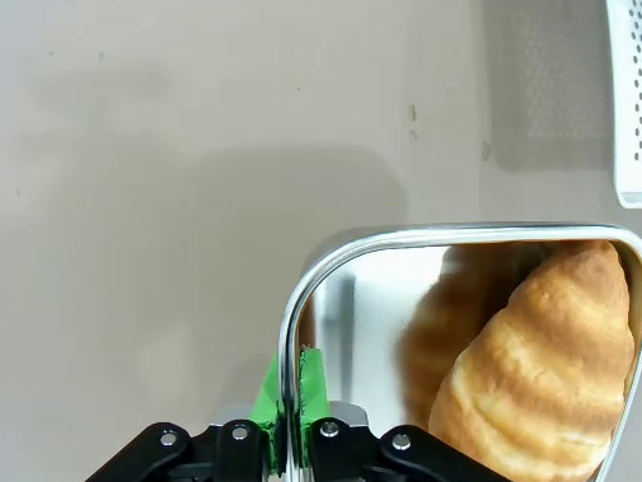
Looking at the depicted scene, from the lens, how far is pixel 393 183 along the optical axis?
28.4 centimetres

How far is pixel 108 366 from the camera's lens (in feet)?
0.879

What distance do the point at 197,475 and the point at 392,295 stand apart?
10.9 cm

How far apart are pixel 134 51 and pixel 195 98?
47mm

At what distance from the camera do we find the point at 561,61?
0.293 meters

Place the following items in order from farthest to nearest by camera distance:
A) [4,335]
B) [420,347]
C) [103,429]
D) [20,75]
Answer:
1. [103,429]
2. [4,335]
3. [20,75]
4. [420,347]

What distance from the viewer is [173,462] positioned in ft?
0.310

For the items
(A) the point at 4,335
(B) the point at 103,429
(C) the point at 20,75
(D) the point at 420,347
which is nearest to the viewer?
(D) the point at 420,347

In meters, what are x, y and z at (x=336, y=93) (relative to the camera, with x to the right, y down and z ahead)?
(0.009, -0.088, 0.265)

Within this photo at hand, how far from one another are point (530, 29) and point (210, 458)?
325mm

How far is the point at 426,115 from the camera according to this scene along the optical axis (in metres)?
0.280

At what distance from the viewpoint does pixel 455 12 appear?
270mm

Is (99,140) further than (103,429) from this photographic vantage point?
No

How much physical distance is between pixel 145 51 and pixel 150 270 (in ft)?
0.424

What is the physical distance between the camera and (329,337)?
0.186 metres

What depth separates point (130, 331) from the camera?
0.875 ft

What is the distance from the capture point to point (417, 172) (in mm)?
286

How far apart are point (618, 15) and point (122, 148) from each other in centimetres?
39.0

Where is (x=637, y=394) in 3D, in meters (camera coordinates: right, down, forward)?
(0.333, 0.157, 0.384)

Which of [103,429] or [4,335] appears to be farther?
[103,429]

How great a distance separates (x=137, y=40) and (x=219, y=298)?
16.2 centimetres

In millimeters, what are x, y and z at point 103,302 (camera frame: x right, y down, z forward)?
(-133, 37, 260)

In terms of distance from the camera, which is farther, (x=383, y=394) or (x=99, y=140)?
(x=99, y=140)
